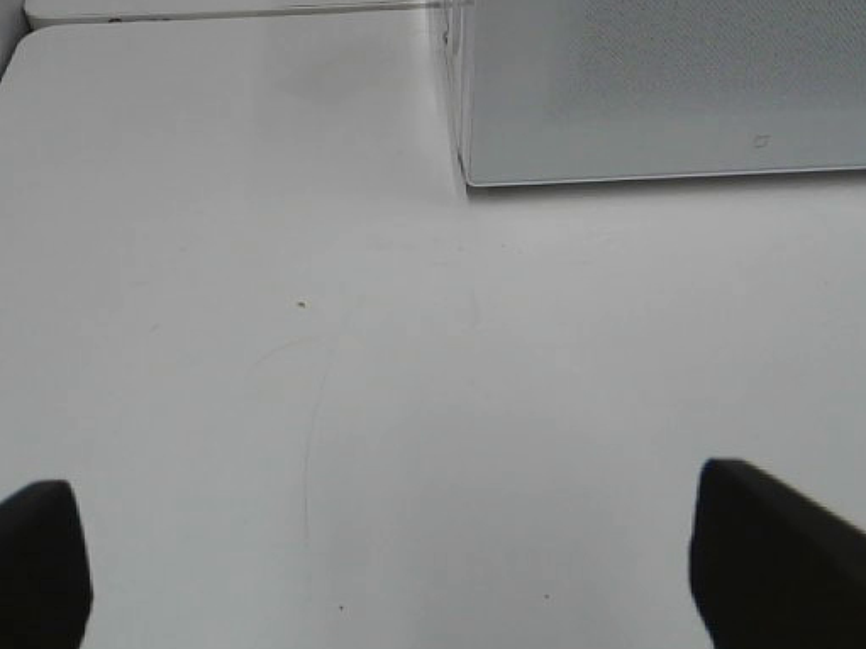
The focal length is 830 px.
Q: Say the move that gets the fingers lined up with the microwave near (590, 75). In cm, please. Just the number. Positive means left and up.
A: -11.9, +4.3
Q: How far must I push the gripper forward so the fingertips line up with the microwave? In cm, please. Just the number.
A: 39.3
